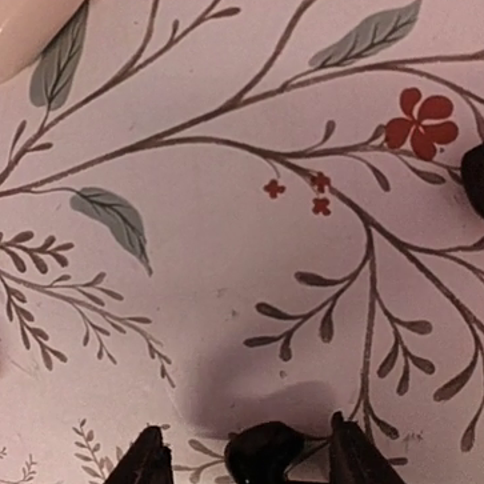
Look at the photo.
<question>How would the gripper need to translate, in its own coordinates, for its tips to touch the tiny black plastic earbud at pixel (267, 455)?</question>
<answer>right: 0.4 centimeters, then down: 0.5 centimeters, then forward: 0.1 centimeters</answer>
